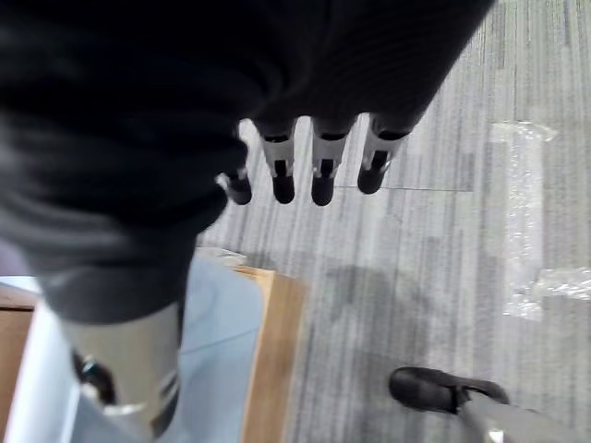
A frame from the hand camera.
<question>what depth is the spot at <250, 279> at</question>
<answer>425 millimeters.</answer>
<question>What's the z-distance of the spot at <311, 422> from the camera?</question>
<answer>541 millimeters.</answer>
<question>Report the depth value at the spot at <54, 342>.</question>
<answer>152 millimeters.</answer>
